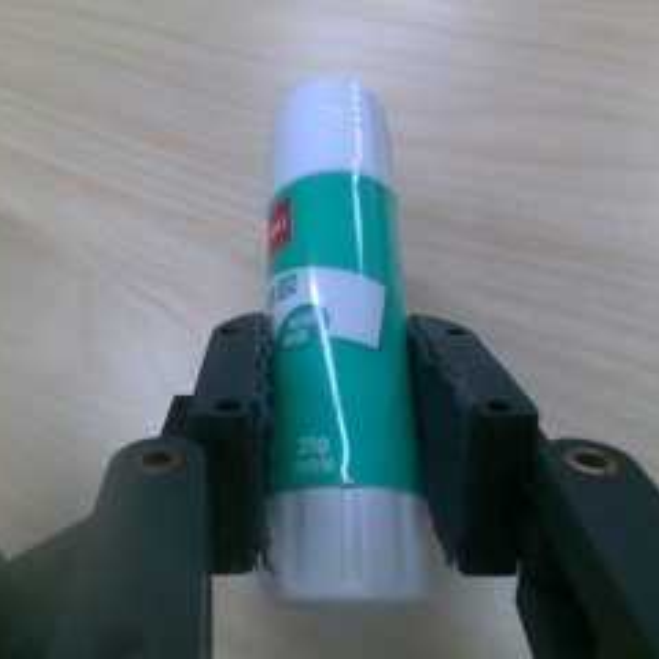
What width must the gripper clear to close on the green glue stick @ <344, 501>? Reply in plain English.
Probably around 2.2 centimetres.
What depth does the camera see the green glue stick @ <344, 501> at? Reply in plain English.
Its depth is about 8.4 centimetres.
